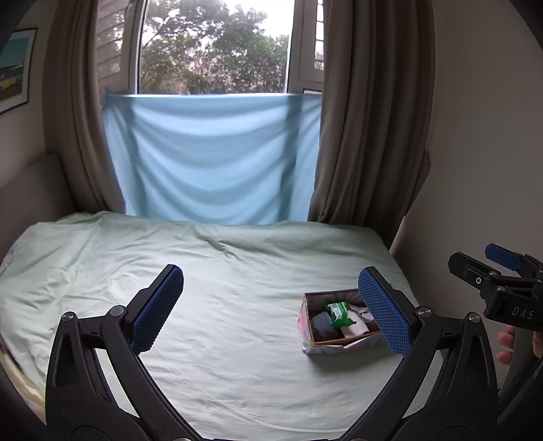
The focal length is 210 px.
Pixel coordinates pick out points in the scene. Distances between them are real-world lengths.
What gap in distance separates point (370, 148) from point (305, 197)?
444 millimetres

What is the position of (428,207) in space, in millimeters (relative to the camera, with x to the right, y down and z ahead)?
(701, -11, 749)

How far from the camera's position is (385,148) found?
848 mm

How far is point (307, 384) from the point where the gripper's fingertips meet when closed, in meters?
0.49

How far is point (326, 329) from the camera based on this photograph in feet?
1.59

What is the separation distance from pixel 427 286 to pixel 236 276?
828mm

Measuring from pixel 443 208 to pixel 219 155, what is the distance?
3.532 feet

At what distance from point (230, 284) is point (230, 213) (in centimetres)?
55.4

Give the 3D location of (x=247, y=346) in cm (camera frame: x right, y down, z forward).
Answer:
(-6.7, 37.4, 48.3)

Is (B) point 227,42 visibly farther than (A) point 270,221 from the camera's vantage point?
No

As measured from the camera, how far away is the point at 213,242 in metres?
0.82

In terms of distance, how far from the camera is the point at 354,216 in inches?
40.35

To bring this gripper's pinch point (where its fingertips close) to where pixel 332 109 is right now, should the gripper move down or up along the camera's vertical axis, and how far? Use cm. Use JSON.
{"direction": "up", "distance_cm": 44.2}

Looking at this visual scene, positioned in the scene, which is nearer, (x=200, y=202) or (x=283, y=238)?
(x=283, y=238)

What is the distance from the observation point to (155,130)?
36.09 inches

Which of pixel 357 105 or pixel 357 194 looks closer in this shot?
pixel 357 105

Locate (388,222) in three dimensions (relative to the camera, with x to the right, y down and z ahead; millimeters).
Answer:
(617, 62, 994)

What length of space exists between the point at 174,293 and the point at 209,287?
0.61 meters

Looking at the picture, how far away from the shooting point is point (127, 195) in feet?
3.55

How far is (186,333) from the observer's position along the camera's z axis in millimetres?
489

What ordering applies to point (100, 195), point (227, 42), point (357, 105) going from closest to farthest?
point (357, 105) < point (227, 42) < point (100, 195)

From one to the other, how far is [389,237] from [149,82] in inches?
62.24

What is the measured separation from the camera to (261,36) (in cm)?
79.6

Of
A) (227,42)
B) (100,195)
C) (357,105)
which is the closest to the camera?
(357,105)

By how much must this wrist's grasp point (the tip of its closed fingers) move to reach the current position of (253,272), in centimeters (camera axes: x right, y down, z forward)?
(-6.9, 19.0, 59.7)

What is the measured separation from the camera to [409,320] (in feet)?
0.20

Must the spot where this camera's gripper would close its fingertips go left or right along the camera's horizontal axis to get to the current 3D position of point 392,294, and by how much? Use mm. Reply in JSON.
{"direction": "right", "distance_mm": 55}
